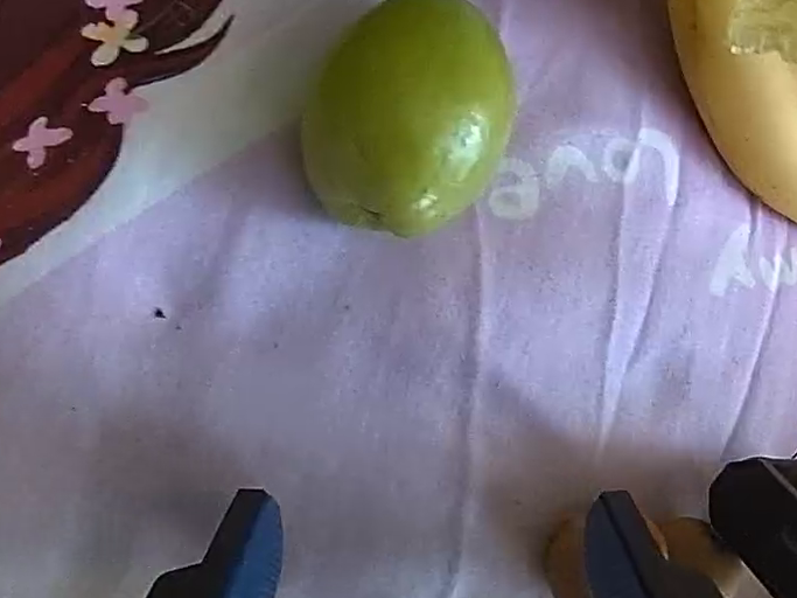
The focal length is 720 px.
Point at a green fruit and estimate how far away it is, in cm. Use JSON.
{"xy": [409, 111], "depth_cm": 11.9}
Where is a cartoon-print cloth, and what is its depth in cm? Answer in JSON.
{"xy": [431, 363], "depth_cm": 14.4}
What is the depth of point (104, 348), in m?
0.121
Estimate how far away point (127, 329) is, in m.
0.123
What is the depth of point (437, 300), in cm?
14.6
